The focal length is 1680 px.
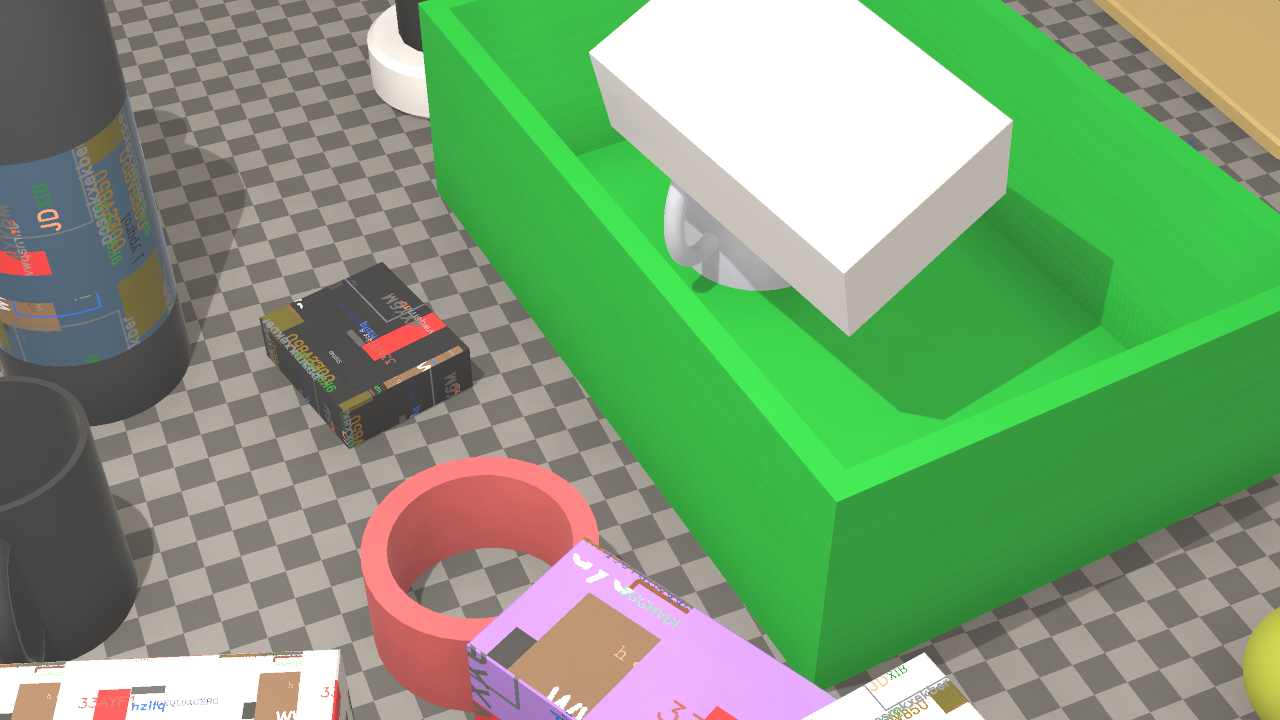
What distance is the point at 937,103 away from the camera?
710 mm

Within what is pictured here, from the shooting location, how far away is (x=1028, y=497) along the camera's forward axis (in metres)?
0.677

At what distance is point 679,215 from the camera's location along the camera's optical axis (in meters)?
0.808

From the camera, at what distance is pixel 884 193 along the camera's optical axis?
0.696 m

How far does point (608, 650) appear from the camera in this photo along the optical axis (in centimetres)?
60.2

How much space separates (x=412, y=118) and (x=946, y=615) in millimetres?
453

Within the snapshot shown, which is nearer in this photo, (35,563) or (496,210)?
(35,563)

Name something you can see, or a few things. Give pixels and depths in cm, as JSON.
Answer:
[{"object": "box", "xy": [366, 353], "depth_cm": 79.9}]

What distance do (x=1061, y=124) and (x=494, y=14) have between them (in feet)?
0.950

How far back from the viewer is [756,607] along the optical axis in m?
0.714

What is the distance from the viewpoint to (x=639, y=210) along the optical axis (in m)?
0.915

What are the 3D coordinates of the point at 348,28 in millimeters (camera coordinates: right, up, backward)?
(-182, 207, -1049)

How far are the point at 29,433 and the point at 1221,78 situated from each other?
0.691 meters

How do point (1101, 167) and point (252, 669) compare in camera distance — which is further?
point (1101, 167)

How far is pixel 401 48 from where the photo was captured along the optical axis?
3.184 ft

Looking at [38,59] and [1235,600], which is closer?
[38,59]

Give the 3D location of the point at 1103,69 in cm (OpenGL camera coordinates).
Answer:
(28.0, 17.6, -101.9)

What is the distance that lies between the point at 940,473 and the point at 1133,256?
0.769ft
